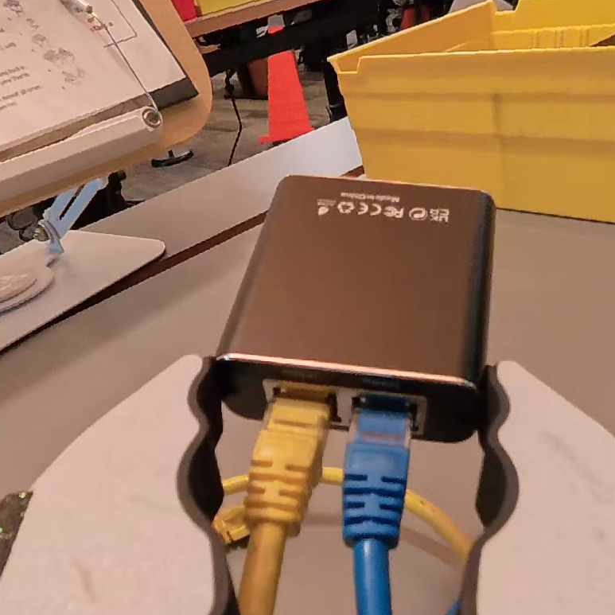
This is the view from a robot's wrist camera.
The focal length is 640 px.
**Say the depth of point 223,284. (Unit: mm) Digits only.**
456

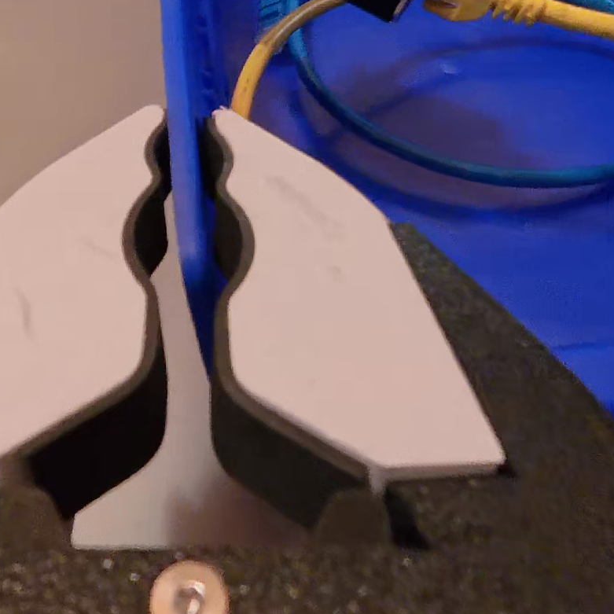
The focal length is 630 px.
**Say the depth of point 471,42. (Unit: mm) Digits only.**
259

